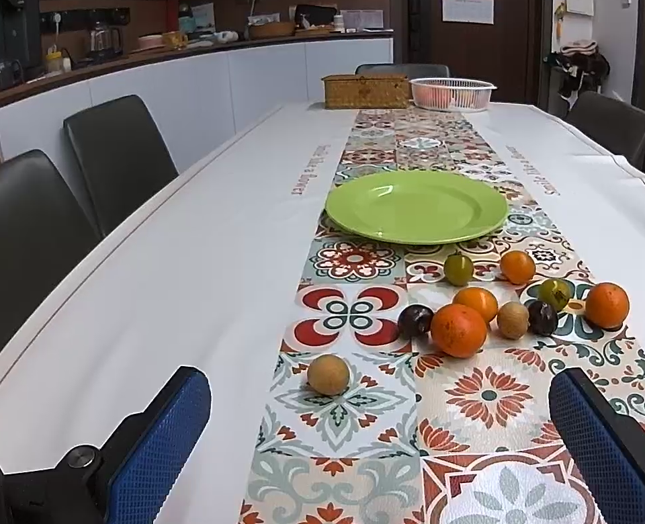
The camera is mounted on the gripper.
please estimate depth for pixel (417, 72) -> 138.3 cm
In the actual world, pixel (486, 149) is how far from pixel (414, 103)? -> 52.4 cm
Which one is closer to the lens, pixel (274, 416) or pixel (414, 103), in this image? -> pixel (274, 416)
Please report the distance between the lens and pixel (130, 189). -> 110.1 cm
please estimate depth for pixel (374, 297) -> 35.9 cm
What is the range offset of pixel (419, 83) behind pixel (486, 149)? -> 38.1 cm
